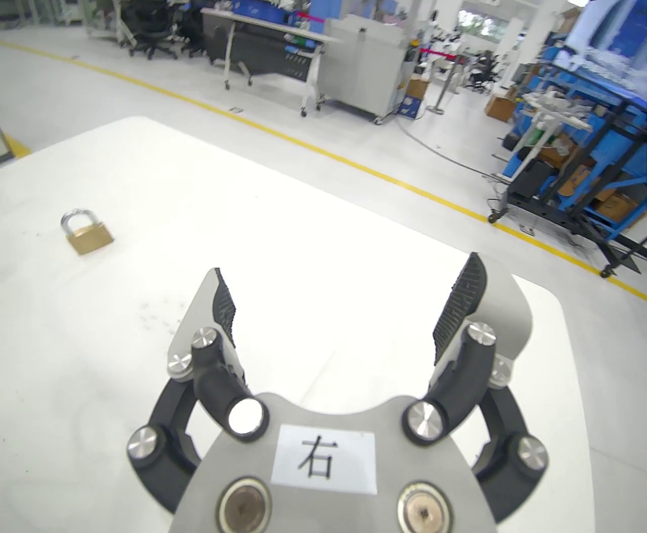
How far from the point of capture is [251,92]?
279.0cm

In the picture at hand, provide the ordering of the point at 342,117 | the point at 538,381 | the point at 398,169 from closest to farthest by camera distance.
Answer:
1. the point at 538,381
2. the point at 398,169
3. the point at 342,117

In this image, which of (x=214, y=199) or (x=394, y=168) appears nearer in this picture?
(x=214, y=199)

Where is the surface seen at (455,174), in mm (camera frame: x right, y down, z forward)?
(1200, -776, 2429)

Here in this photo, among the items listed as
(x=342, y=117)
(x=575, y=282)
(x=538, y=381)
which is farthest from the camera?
(x=342, y=117)

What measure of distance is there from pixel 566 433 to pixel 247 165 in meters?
0.642

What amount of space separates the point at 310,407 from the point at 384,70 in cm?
336.3

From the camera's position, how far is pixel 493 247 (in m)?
1.708

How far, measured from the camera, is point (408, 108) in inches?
137.70

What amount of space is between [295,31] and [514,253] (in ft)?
8.859

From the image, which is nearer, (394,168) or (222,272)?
(222,272)

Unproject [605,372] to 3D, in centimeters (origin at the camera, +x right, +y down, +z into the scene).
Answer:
(136.6, 61.1, 114.8)

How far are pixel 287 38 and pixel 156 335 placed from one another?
3107 millimetres

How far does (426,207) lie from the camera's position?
1.920 meters

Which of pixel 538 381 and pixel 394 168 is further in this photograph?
pixel 394 168

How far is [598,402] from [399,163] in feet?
6.917

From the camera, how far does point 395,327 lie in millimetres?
321

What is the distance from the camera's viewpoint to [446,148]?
2.841 metres

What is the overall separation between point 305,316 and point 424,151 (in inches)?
109.87

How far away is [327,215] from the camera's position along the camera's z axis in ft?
1.451

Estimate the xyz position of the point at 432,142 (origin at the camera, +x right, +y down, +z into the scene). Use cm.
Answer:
(115.2, -129.0, 286.6)

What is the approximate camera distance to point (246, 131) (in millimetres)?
2147

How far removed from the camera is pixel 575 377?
1.055ft
